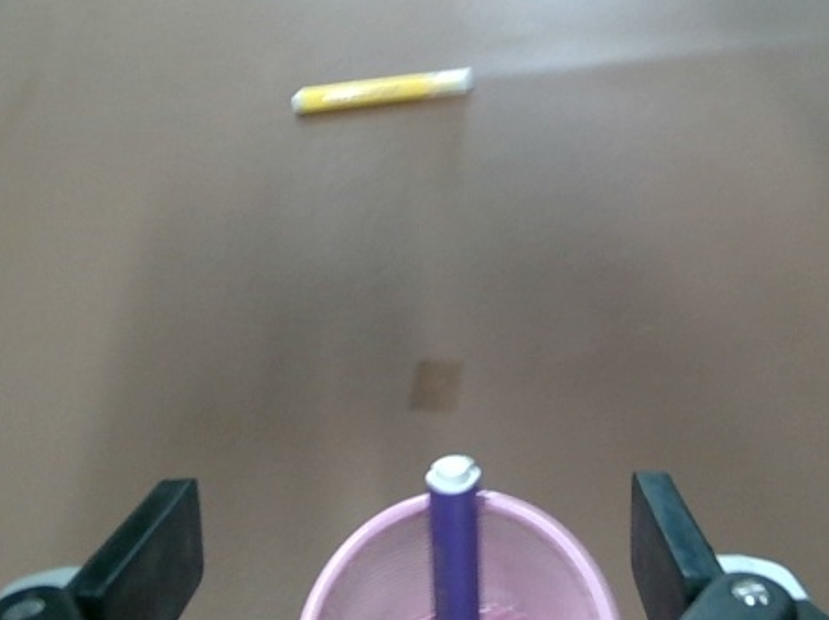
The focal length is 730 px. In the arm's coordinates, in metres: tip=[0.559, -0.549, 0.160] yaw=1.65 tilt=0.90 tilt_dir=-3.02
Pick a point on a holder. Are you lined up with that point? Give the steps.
Holder: at (365, 613)
Where the gripper would land, going straight down: (427, 524)
Error right in the picture ≈ -0.026 m
Error up in the picture ≈ 0.001 m
Picture right, in the arm's axes = (cos(yaw), sin(yaw)) = (cos(1.65), sin(1.65)) = (-0.079, 0.997)
Picture up, in the arm's axes = (-sin(yaw), cos(yaw)) = (-0.997, -0.079)
Move = error right × picture right + error up × picture up = -0.026 × (-0.079, 0.997) + 0.001 × (-0.997, -0.079) = (0.001, -0.026) m
Target = tip + move = (0.559, -0.549) + (0.001, -0.026) = (0.560, -0.575) m
Length of the move = √(0.001² + (-0.026)²) = 0.026 m
Lined up (within 0.02 m)? 0.026 ≥ 0.02, so no
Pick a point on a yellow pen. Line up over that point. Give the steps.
Yellow pen: at (384, 93)
Where the gripper would land, going straight down: (427, 524)
Error right in the picture ≈ -0.058 m
Error up in the picture ≈ 0.394 m
Picture right, in the arm's axes = (cos(yaw), sin(yaw)) = (cos(1.65), sin(1.65)) = (-0.079, 0.997)
Picture up, in the arm's axes = (-sin(yaw), cos(yaw)) = (-0.997, -0.079)
Move = error right × picture right + error up × picture up = -0.058 × (-0.079, 0.997) + 0.394 × (-0.997, -0.079) = (-0.388, -0.089) m
Target = tip + move = (0.559, -0.549) + (-0.388, -0.089) = (0.171, -0.638) m
Length of the move = √((-0.388)² + (-0.089)²) = 0.398 m
Lined up already (within 0.02 m)? 0.398 ≥ 0.02, so no
